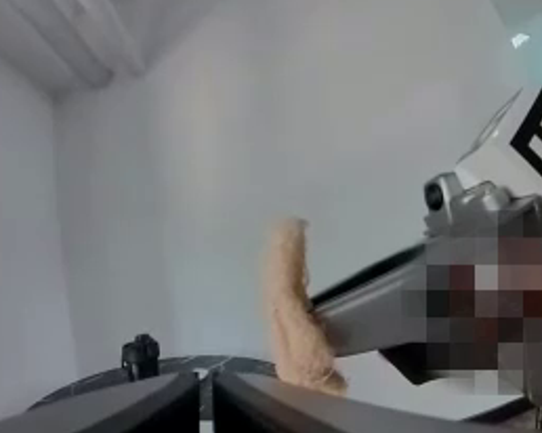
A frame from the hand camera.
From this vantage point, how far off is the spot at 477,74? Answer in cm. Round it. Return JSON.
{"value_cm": 145}

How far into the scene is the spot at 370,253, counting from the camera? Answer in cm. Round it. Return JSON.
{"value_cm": 134}

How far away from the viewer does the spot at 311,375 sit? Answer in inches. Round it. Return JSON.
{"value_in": 5}

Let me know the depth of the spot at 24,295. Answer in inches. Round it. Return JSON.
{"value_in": 38}

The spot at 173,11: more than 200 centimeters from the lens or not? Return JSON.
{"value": false}

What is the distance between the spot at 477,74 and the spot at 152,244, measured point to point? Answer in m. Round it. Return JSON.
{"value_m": 1.78}

